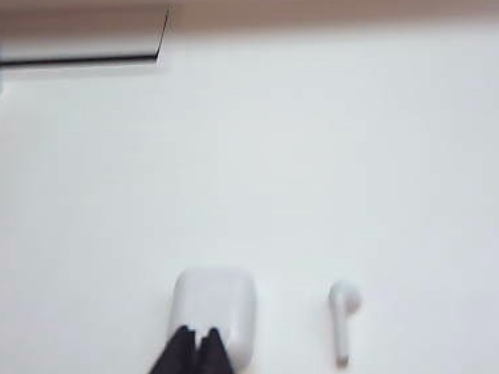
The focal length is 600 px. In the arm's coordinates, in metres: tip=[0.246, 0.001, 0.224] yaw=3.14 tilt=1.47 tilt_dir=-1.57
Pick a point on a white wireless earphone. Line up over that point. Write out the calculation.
White wireless earphone: at (345, 299)
Where the gripper would land: below the image
Error right in the image ≈ 0.044 m
Error up in the image ≈ 0.147 m
Image right, in the arm's axes = (cos(yaw), sin(yaw)) = (cos(3.14), sin(3.14)) = (-1.000, 0.002)
Image up, in the arm's axes = (-sin(yaw), cos(yaw)) = (-0.002, -1.000)
Move = error right × image right + error up × image up = 0.044 × (-1.000, 0.002) + 0.147 × (-0.002, -1.000) = (-0.044, -0.147) m
New position = tip + move = (0.246, 0.001) + (-0.044, -0.147) = (0.202, -0.146) m
Length of the move = √((-0.044)² + (-0.147)²) = 0.153 m
Lined up to begin with (within 0.02 m)? 0.153 ≥ 0.02, so no
